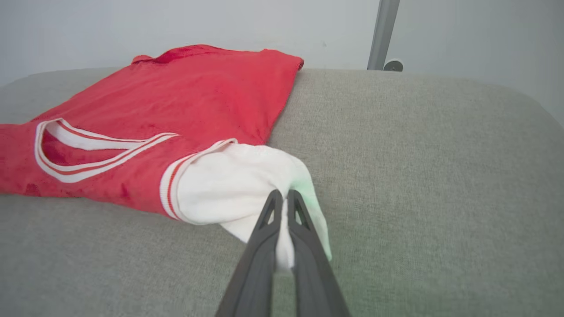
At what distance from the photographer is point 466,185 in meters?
0.187

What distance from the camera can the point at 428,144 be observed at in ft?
0.719

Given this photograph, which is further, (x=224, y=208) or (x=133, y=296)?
(x=133, y=296)

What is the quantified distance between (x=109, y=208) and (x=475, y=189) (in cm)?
33.0

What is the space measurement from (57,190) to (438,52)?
654 mm

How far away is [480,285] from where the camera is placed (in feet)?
0.461

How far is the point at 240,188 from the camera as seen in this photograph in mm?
117

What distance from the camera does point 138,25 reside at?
1.722 ft

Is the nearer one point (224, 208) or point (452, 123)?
point (224, 208)

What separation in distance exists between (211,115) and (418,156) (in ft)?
0.695

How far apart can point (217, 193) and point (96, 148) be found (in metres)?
0.167

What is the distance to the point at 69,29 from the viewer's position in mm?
561

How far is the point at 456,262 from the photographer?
15.1 cm

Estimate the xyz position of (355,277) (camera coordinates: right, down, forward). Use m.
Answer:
(0.053, 0.084, 0.151)

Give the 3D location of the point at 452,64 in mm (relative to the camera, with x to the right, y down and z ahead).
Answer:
(375, -203, 460)

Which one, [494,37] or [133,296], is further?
[494,37]

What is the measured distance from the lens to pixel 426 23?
0.415 meters

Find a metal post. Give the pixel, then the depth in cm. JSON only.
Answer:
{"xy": [383, 31], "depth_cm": 44.1}
